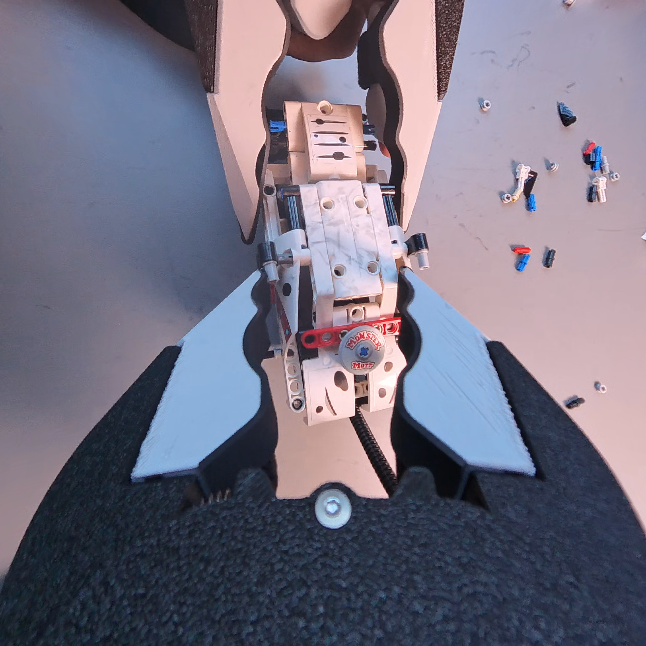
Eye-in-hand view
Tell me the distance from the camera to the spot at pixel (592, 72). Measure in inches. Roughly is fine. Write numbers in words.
Eleven inches.
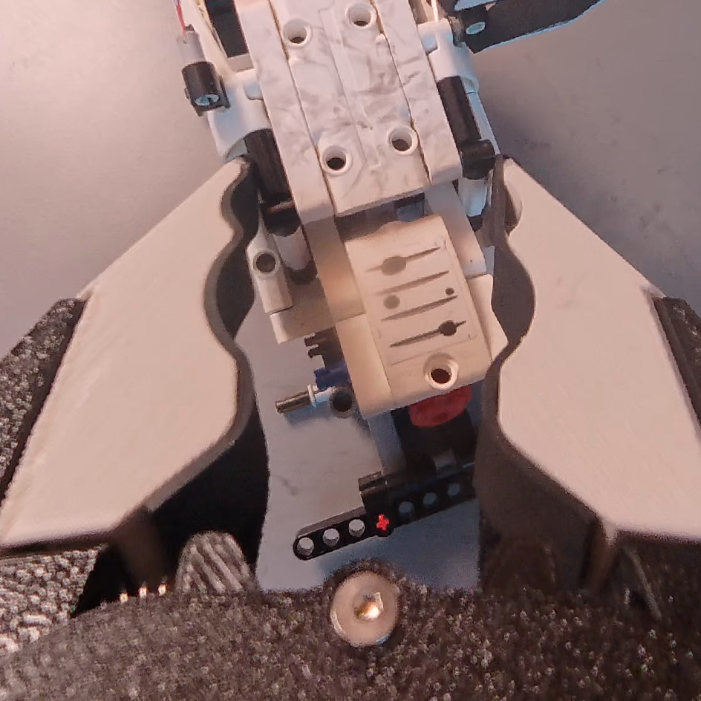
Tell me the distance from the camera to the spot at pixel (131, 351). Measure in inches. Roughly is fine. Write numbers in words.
Three inches.
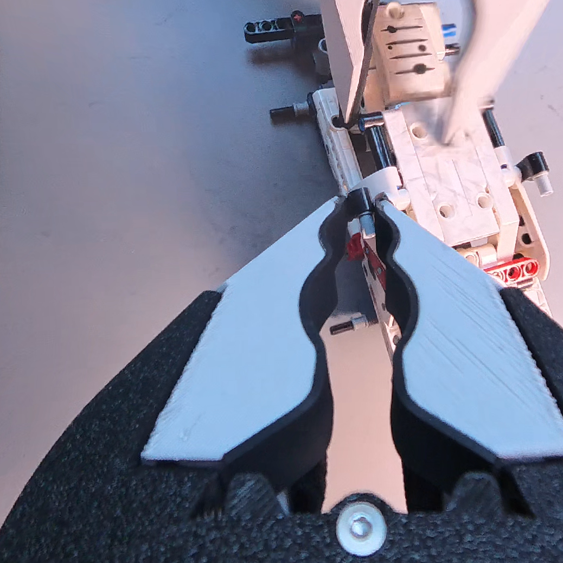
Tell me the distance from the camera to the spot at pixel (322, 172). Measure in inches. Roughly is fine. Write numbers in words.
Nine inches.
